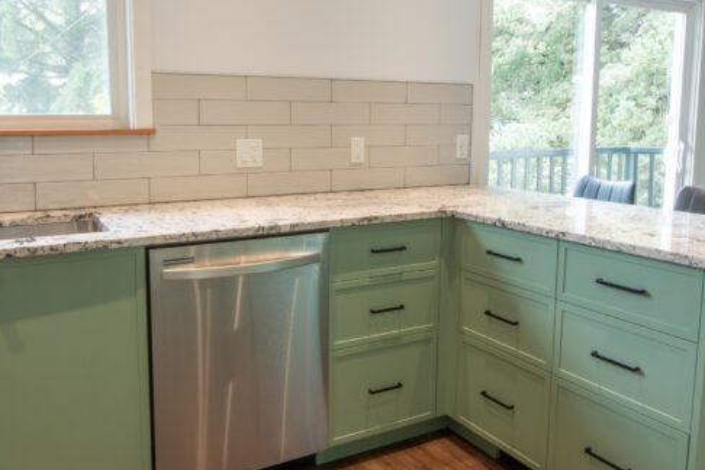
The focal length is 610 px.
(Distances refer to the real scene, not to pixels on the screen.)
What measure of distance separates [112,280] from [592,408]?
1.46 m

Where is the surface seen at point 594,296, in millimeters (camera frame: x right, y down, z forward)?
(701, 173, 1891)

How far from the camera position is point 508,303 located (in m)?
2.17

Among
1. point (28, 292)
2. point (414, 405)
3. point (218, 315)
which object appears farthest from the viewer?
point (414, 405)

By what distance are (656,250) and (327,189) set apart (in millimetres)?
1404

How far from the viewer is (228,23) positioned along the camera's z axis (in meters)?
2.36

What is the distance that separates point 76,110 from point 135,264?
2.70 ft

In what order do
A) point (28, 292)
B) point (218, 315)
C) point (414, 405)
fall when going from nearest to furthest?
1. point (28, 292)
2. point (218, 315)
3. point (414, 405)

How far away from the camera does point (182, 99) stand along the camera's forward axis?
230cm

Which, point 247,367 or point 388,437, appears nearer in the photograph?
point 247,367

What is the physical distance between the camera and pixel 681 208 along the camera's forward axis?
3098 mm

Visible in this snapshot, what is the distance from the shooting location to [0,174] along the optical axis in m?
2.00

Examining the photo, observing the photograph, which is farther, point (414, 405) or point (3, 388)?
point (414, 405)

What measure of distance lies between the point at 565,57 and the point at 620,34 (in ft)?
1.50

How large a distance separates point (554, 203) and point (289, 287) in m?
1.16

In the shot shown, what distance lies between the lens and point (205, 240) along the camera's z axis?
5.97 ft

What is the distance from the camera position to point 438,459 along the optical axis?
2385 mm

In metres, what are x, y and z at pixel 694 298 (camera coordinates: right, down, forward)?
(0.85, 0.15, 1.64)

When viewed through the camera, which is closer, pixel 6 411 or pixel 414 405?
pixel 6 411

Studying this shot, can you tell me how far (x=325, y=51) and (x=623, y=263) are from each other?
4.88ft

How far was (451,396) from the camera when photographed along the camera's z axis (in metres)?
2.47

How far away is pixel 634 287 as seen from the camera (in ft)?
5.83

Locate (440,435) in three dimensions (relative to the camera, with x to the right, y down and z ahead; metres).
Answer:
(0.34, 0.79, 2.55)
